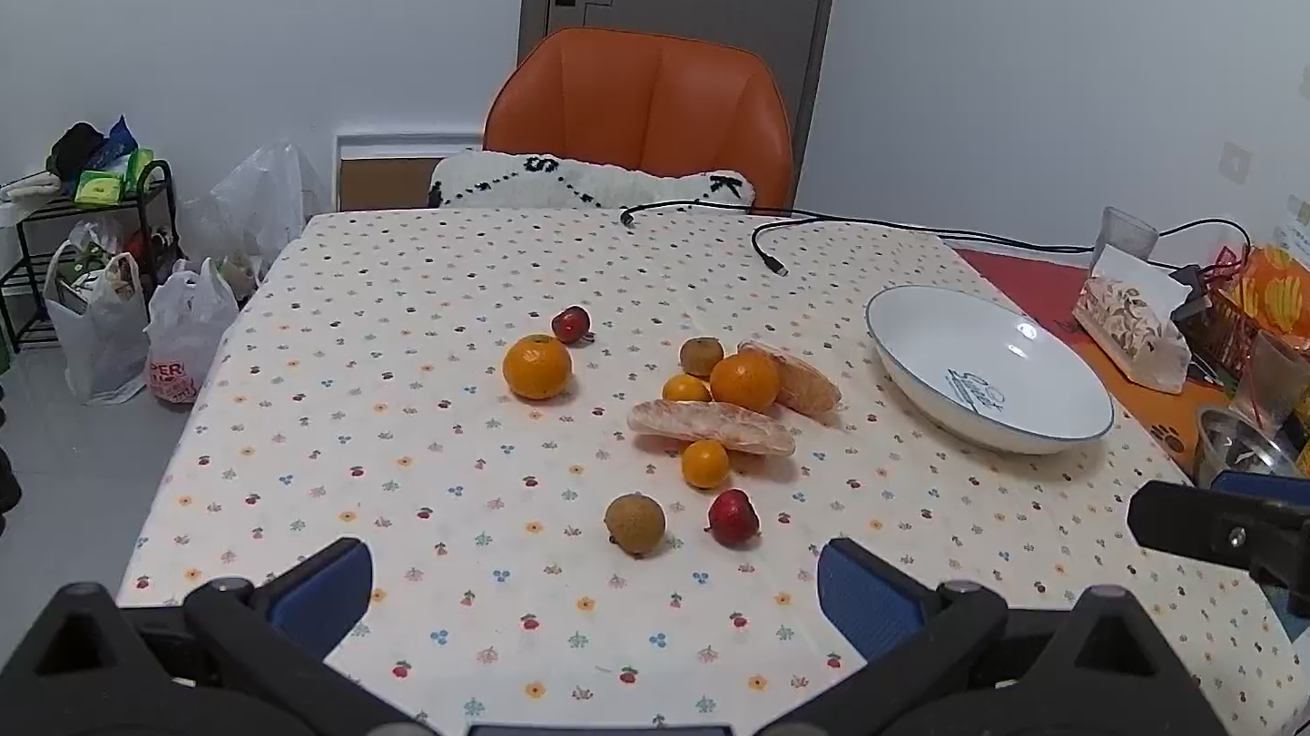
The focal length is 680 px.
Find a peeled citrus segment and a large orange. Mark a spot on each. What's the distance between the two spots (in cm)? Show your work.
Peeled citrus segment: at (743, 430), depth ≈ 35.4 cm
Large orange: at (537, 365), depth ≈ 38.8 cm
Gap in the image plane ≈ 11.7 cm
Depth gap = 38.8 − 35.4 = 3.4 cm
Straight-line distance = √(gap in the image plane² + depth gap²) = √(11.7² + 3.4²) = 12.2 cm
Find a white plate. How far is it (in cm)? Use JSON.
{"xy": [970, 361], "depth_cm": 48.8}
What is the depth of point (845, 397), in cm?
43.9
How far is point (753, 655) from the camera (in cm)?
26.5
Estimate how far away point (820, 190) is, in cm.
190.0
